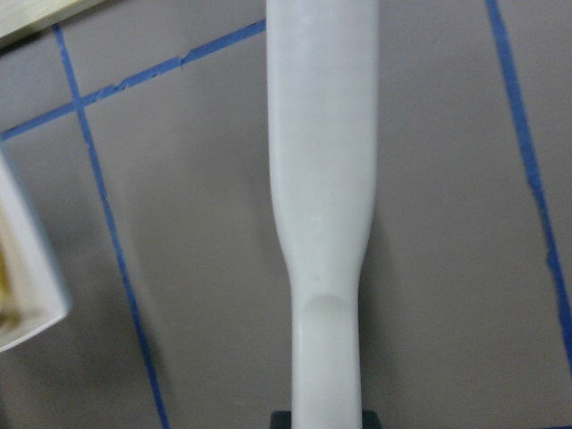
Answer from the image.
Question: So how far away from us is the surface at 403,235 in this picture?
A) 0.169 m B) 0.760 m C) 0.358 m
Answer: C

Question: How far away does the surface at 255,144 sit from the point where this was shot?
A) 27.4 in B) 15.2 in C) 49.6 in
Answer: B

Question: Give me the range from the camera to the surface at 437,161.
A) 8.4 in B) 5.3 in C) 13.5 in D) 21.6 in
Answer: C

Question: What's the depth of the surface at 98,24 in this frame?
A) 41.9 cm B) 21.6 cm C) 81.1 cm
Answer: A

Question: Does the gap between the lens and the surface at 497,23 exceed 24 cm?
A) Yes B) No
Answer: A

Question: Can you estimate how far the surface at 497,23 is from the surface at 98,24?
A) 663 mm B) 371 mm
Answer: B

